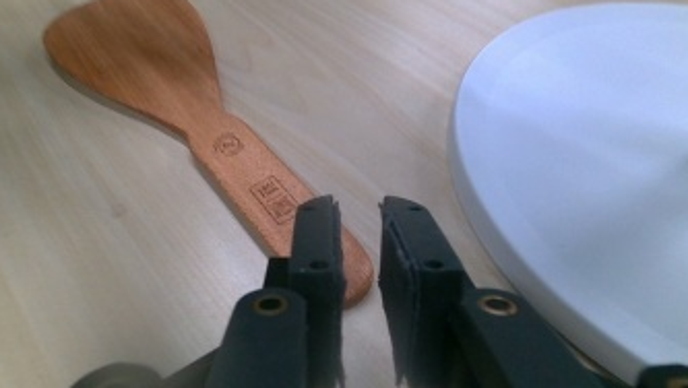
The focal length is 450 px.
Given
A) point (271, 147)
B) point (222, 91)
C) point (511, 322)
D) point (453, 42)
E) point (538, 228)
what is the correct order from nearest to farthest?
1. point (511, 322)
2. point (538, 228)
3. point (271, 147)
4. point (222, 91)
5. point (453, 42)

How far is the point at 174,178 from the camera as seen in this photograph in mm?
171

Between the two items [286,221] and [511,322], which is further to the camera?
[286,221]

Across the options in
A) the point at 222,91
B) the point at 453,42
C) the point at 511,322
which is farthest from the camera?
the point at 453,42

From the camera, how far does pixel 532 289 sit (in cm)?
14.0

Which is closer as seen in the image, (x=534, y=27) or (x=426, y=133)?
(x=426, y=133)

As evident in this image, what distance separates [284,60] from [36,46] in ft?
0.428

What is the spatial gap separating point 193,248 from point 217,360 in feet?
0.323

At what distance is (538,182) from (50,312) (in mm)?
168

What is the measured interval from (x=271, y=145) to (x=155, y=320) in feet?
0.269

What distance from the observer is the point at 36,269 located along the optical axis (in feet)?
0.473

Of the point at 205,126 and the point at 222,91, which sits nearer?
the point at 205,126

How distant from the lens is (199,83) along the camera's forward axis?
20.4 cm

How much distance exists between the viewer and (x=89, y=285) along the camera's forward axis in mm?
142

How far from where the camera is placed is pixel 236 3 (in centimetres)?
25.3

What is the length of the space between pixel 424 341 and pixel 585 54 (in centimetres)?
18.6

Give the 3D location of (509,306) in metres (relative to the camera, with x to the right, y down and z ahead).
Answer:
(0.026, 0.018, 0.073)

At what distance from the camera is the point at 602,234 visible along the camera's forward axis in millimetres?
148

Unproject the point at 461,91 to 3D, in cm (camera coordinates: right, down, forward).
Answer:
(4.9, -4.2, 19.1)

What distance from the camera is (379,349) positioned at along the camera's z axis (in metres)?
0.132

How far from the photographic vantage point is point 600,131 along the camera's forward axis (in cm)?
17.9

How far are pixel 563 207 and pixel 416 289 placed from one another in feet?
0.330

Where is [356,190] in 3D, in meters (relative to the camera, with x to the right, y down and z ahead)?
(0.004, -0.001, 0.170)
